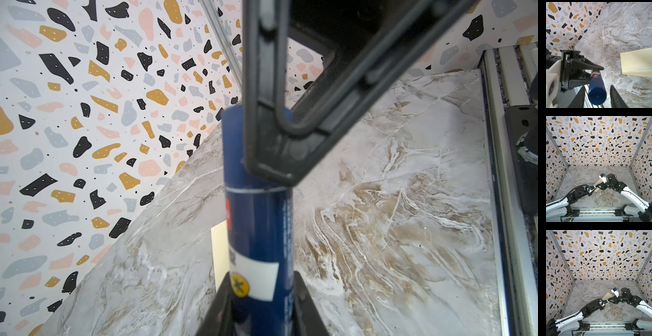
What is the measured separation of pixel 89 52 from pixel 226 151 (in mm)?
622

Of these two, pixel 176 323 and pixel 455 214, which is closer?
pixel 455 214

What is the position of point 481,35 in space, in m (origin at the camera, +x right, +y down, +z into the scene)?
(0.490, -0.302, 0.427)

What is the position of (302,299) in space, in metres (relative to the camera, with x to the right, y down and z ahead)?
(0.013, 0.041, 0.067)

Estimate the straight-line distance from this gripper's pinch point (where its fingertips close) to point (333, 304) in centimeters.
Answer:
21.2

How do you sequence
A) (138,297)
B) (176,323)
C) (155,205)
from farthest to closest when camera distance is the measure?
(155,205) → (138,297) → (176,323)

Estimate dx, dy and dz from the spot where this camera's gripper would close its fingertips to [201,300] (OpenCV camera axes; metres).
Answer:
(-0.110, 0.146, 0.229)

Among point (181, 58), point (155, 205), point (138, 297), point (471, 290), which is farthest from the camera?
point (181, 58)

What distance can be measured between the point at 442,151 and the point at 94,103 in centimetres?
75.5

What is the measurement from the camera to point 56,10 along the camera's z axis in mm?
401

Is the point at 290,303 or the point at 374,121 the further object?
the point at 374,121

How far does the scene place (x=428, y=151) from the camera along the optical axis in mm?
336

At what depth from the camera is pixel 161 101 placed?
0.585 metres

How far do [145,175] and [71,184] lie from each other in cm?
16.1

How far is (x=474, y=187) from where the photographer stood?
0.274 meters

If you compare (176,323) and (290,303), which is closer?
(290,303)

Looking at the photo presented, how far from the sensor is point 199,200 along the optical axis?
1.603 ft

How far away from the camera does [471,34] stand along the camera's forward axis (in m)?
0.433

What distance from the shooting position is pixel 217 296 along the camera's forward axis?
0.069 meters

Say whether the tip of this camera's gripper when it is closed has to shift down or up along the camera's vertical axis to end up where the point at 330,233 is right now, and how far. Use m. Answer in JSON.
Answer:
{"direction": "down", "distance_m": 0.037}

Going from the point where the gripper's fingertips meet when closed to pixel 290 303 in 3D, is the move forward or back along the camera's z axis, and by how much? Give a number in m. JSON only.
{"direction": "back", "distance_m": 0.029}

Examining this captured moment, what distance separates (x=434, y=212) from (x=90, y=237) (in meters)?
0.747

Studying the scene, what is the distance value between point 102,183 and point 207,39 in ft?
1.829

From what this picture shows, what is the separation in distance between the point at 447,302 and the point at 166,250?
48.1 cm

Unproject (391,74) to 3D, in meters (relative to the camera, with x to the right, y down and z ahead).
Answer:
(0.029, -0.022, 0.043)

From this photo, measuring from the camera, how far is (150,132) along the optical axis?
0.575 m

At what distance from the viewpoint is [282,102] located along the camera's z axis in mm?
44
